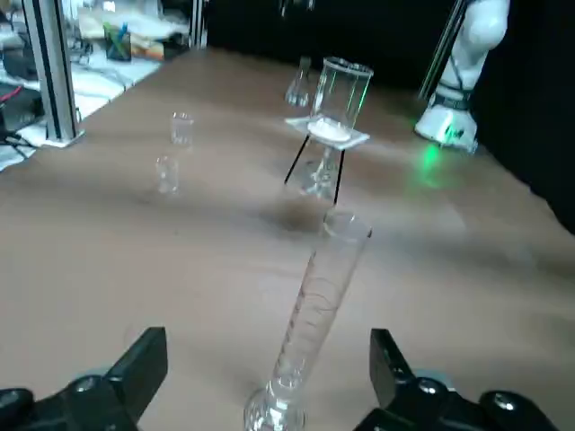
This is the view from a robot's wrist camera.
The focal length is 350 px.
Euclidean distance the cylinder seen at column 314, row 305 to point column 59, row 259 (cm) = 37.4
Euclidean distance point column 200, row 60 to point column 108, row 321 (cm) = 131.3
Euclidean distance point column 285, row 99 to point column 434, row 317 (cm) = 94.6
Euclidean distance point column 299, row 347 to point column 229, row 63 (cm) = 147.4
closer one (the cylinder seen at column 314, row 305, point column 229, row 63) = cylinder seen at column 314, row 305
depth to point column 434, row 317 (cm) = 50.1
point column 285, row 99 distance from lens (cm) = 122.5
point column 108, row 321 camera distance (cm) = 38.7
